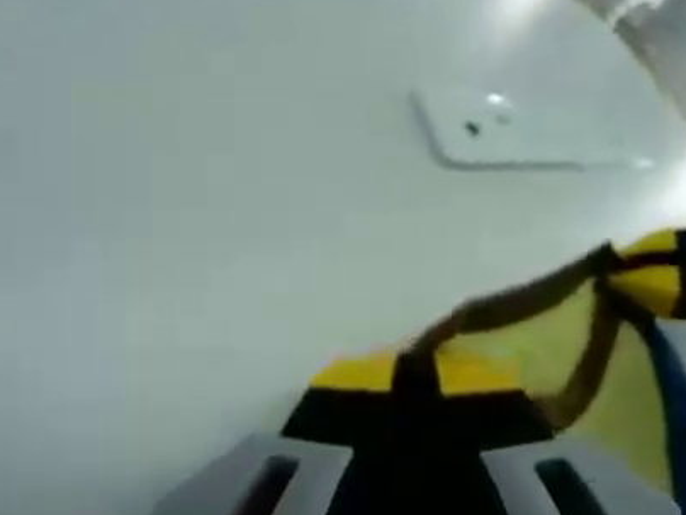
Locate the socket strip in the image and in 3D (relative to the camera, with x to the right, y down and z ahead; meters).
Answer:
[517,126], at (0.116, -0.087, 0.212)

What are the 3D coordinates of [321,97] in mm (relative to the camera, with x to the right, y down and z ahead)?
(-13, -80, 171)

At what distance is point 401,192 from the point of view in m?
0.161

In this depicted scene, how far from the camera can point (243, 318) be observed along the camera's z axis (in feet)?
0.395

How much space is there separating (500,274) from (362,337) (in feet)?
0.243

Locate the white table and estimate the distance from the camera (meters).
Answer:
(141, 160), 0.130 meters

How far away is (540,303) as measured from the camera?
0.503 ft

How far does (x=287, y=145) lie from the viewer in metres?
0.154

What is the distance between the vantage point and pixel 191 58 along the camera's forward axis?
0.518 ft

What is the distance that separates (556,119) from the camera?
0.774 ft

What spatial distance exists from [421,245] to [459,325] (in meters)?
0.038

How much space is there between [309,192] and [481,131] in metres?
0.119

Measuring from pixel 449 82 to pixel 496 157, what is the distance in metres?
0.064

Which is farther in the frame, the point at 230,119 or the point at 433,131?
the point at 433,131

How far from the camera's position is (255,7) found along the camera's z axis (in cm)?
19.0

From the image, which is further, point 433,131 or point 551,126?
point 551,126

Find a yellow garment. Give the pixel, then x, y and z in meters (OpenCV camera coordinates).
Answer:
[542,350], at (0.088, 0.046, 0.144)

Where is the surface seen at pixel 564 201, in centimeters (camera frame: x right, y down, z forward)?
(13.8, -3.2, 19.5)

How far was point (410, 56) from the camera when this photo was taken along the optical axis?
210 millimetres

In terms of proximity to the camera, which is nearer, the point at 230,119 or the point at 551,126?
the point at 230,119
